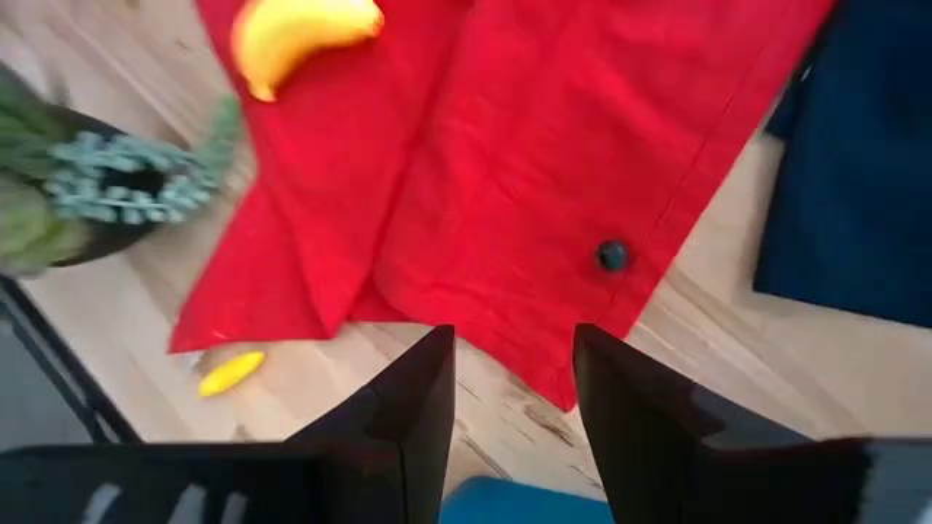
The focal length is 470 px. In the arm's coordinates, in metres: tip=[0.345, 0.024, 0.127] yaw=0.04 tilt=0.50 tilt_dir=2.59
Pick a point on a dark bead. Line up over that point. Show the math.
Dark bead: pixel (612, 258)
Spot straight below the gripper: (609, 280)
Offset right in the image ≈ 0.001 m
Offset up in the image ≈ 0.012 m
Image right, in the arm's axes = (cos(yaw), sin(yaw)) = (cos(0.04), sin(0.04)) = (0.999, 0.040)
Image up, in the arm's axes = (-sin(yaw), cos(yaw)) = (-0.040, 0.999)
Move = offset right × image right + offset up × image up = 0.001 × (0.999, 0.040) + 0.012 × (-0.040, 0.999) = (0.001, 0.012) m
New position = tip + move = (0.345, 0.024) + (0.001, 0.012) = (0.346, 0.036) m
Length of the move = √(0.001² + 0.012²) = 0.012 m
Lined up before the move (within 0.02 m)? 0.012 < 0.02, so yes
